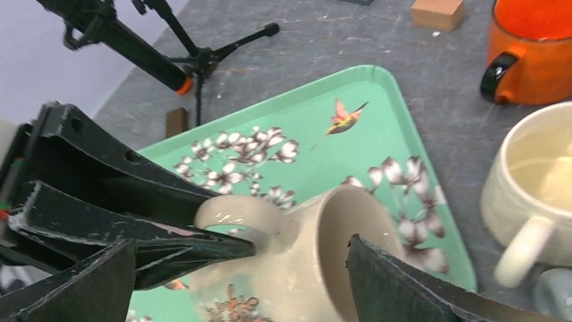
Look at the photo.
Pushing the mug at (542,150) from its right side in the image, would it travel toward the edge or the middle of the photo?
The middle
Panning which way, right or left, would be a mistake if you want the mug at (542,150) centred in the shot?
Left
